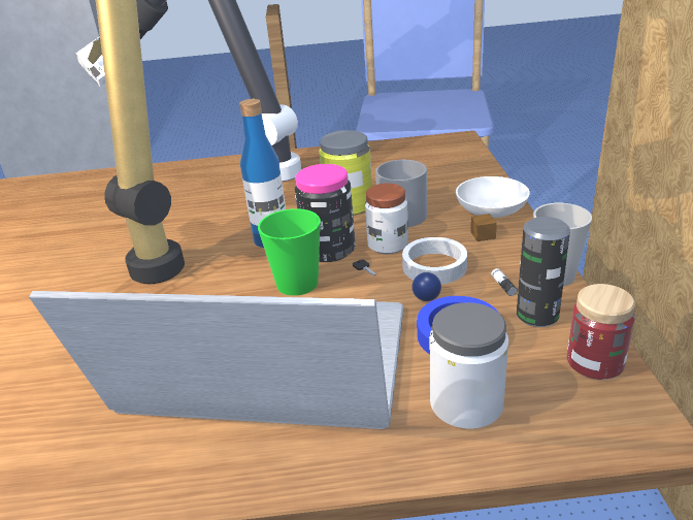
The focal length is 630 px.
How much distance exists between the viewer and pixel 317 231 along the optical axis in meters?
0.855

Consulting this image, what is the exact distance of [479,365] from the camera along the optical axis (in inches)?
23.97

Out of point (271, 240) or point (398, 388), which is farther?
point (271, 240)

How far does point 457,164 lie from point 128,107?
2.119 feet

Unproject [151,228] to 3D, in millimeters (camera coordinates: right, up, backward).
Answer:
(-287, 46, -921)

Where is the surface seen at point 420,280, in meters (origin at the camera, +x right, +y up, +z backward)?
(0.098, -0.027, -0.840)

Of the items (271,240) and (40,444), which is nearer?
(40,444)

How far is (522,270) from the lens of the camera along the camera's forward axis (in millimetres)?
770

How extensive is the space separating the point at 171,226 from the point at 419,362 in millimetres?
559

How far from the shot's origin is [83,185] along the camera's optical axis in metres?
1.292

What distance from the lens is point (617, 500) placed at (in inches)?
52.61

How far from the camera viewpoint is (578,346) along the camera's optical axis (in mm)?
698

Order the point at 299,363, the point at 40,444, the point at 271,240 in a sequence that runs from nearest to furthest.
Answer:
1. the point at 299,363
2. the point at 40,444
3. the point at 271,240

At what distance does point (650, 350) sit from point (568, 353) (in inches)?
28.12

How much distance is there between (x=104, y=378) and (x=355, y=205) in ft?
1.759

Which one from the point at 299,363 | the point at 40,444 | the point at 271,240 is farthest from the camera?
the point at 271,240

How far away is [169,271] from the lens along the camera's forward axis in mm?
948

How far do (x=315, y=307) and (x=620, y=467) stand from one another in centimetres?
33.9

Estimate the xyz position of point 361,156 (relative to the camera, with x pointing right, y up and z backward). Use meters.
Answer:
(0.024, 0.171, -1.034)

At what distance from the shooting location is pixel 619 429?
2.119 feet

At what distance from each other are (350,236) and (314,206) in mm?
81

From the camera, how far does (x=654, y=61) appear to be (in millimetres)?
1188
